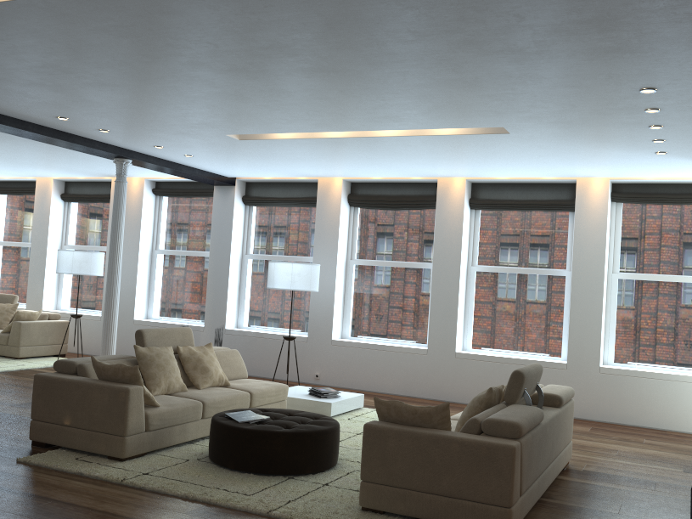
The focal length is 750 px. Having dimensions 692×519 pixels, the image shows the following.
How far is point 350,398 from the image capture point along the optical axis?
341 inches

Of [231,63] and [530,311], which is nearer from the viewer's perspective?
[231,63]

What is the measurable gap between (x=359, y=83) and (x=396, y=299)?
219 inches

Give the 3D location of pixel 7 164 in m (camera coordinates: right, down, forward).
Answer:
(-5.27, -1.48, 11.71)

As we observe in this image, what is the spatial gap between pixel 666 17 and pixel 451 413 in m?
6.14

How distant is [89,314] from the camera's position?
42.2 feet

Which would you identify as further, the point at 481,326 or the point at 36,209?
the point at 36,209

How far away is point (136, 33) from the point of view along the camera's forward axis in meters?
4.79

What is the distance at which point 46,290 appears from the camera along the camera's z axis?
43.6 feet

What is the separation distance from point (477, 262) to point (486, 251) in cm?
19

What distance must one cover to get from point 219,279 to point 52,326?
9.25ft

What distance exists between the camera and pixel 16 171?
12.5 metres

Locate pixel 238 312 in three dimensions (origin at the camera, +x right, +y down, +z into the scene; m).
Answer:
(-1.71, 0.83, 11.93)

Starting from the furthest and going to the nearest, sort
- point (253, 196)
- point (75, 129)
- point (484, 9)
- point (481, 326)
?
point (253, 196)
point (481, 326)
point (75, 129)
point (484, 9)

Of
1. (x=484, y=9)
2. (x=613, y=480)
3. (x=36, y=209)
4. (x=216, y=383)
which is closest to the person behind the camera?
(x=484, y=9)

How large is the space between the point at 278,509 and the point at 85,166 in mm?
8012

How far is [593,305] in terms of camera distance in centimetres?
937

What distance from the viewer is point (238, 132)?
7903 mm

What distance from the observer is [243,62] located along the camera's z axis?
5.29m

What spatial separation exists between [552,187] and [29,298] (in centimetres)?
918

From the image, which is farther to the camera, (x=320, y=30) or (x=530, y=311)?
(x=530, y=311)

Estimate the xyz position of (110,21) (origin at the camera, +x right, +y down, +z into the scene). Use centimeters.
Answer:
(-144, -145, 459)

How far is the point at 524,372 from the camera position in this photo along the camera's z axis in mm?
5571
